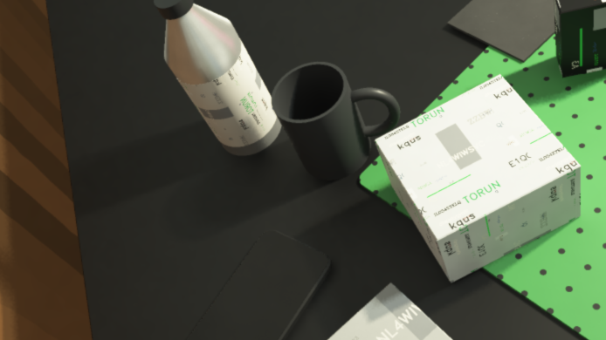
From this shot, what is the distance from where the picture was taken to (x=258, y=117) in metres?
0.67

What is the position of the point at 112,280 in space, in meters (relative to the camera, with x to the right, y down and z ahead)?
(-0.181, 0.105, 0.663)

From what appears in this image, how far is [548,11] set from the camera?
67.5 cm

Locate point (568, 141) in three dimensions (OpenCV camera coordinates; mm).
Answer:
(225, -24, 589)

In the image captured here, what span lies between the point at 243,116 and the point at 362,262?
0.18m

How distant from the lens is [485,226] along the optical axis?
0.51 metres

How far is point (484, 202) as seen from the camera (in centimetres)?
50.0

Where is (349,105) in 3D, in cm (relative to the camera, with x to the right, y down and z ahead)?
(4.0, -5.6, 59.8)

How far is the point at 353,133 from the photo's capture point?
615 mm

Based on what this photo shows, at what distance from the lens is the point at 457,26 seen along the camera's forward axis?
2.304ft

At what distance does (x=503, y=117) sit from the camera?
21.19 inches

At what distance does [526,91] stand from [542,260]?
0.17 meters

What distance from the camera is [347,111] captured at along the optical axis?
59.7 centimetres

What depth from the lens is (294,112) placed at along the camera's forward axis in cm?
64.9
